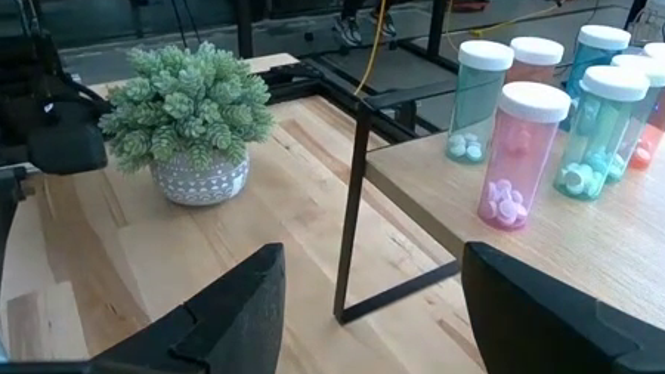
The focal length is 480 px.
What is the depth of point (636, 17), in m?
3.414
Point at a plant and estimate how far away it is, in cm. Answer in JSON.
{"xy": [189, 111], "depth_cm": 38.9}
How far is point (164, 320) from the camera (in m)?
0.070
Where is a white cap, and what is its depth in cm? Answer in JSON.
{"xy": [535, 102], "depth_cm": 18.1}
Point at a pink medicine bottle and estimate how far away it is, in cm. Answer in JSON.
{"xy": [538, 52], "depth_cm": 24.4}
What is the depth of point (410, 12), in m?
3.678
